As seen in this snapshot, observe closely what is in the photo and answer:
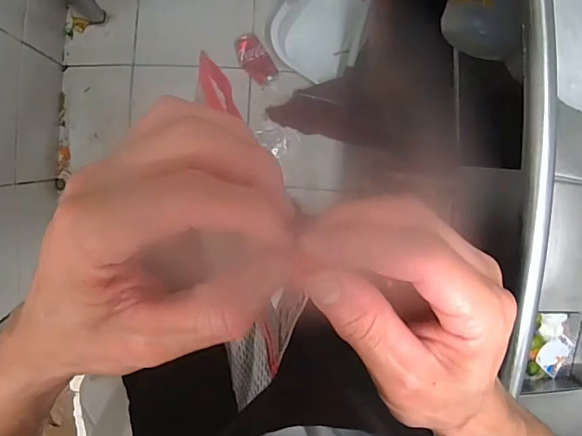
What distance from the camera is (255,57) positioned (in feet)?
4.048

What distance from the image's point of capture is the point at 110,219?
6.27 inches

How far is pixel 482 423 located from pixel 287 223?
0.489ft

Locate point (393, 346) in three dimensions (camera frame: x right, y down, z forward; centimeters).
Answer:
(4.1, 4.9, 18.9)

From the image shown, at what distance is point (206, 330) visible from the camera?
0.168 metres

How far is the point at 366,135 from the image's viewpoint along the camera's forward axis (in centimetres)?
118.9

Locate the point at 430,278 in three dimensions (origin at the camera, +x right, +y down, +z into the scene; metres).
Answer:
(0.051, 0.021, 0.177)

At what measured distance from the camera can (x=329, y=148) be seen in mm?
1288

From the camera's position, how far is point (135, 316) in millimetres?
170

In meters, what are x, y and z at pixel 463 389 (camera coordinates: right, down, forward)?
(0.074, 0.071, 0.194)

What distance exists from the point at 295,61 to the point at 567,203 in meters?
0.752

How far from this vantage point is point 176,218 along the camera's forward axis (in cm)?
16.4

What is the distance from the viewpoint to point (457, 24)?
2.744 feet

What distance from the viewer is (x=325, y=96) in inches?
49.35
